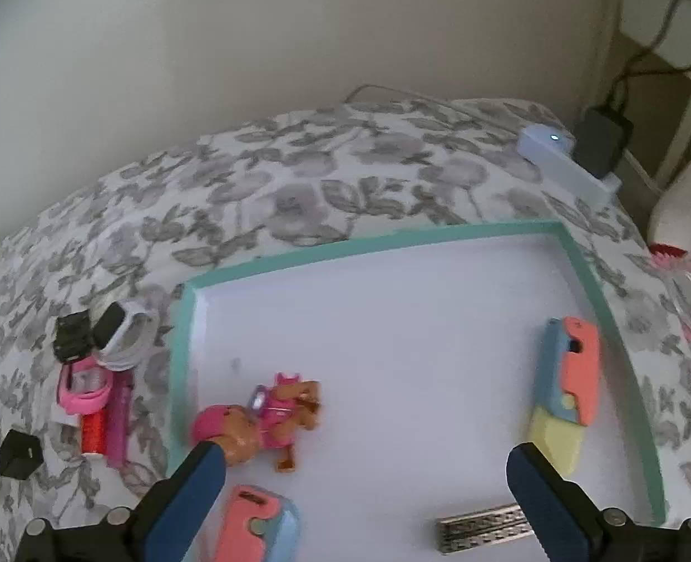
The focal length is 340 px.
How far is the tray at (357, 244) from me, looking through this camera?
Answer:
Depth: 238 mm.
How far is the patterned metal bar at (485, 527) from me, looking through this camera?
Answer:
Depth: 134 mm.
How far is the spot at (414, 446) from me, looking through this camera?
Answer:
Depth: 178 mm.
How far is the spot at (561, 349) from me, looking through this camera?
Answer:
Depth: 178 mm.
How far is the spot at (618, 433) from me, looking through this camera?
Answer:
Depth: 155 mm.
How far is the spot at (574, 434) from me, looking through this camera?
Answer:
Depth: 151 mm.
